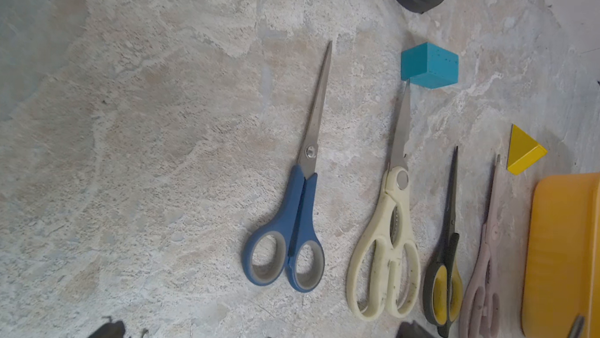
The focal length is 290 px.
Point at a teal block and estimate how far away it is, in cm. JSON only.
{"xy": [429, 63], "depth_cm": 24.7}
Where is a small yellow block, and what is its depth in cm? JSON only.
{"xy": [525, 149], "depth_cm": 36.6}
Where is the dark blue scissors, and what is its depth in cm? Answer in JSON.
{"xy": [290, 228], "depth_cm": 19.4}
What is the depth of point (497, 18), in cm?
35.9
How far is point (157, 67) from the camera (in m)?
0.161
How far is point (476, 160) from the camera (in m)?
0.335
